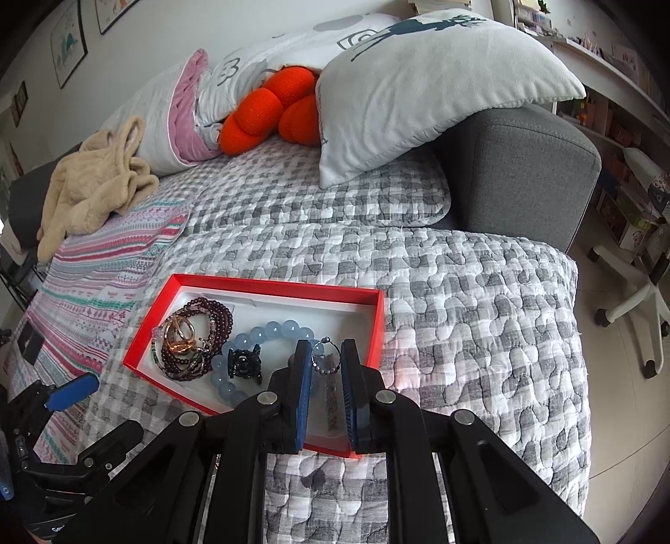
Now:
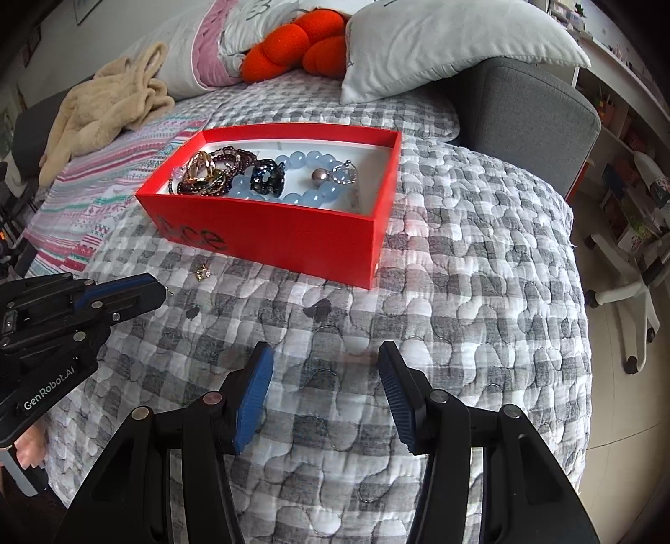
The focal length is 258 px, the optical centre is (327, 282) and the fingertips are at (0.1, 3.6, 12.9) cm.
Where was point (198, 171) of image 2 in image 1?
[178, 337]
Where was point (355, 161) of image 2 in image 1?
[335, 330]
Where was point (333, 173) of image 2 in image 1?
[312, 358]
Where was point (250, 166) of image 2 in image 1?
[226, 345]
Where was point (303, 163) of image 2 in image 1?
[279, 335]
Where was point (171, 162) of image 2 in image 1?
[151, 320]
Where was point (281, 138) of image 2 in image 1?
[255, 294]
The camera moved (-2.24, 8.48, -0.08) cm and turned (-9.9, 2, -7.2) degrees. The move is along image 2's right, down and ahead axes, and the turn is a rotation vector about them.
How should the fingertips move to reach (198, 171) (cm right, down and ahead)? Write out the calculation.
Match in image 1: (178, 337)
Lens distortion: too large to triangulate
Depth ≈ 17.9 cm
Right of the camera ≈ -10.6 cm
Down from the camera ≈ -9.1 cm
Offset = (right, down, depth) - fingertips = (-10.6, -9.1, 17.9) - (0.1, 3.6, 12.9) = (-10.7, -12.7, 5.0) cm
If I closed now, would that point be between the fingertips? no
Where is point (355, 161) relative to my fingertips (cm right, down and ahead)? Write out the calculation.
Match in image 1: (335, 330)
Lens distortion: too large to triangulate
Depth ≈ 15.8 cm
Right of the camera ≈ 1.9 cm
Down from the camera ≈ -8.1 cm
Offset = (right, down, depth) - fingertips = (1.9, -8.1, 15.8) - (0.1, 3.6, 12.9) = (1.8, -11.7, 2.9) cm
If I closed now, would that point be between the fingertips? no
